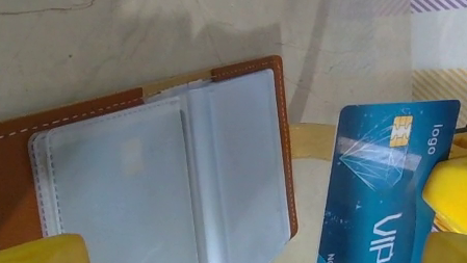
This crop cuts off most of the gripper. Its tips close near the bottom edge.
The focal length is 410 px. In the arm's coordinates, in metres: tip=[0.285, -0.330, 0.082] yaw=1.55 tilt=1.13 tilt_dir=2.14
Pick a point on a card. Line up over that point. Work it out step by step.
Card: pixel (387, 210)
Going straight down, the gripper lands at: (101, 229)
Offset right in the picture ≈ 0.068 m
Offset up in the picture ≈ 0.000 m
Picture right, in the arm's axes = (cos(yaw), sin(yaw)) = (cos(1.55), sin(1.55)) = (0.021, 1.000)
Picture up, in the arm's axes = (-sin(yaw), cos(yaw)) = (-1.000, 0.021)
Move = offset right * picture right + offset up * picture up = 0.068 * (0.021, 1.000) + 0.000 * (-1.000, 0.021) = (0.001, 0.068) m
Target = tip + move = (0.285, -0.330) + (0.001, 0.068) = (0.286, -0.262) m
Distance to move = sqrt(0.001^2 + 0.068^2) = 0.068 m
Lined up to begin with (within 0.02 m)? 0.068 >= 0.02, so no
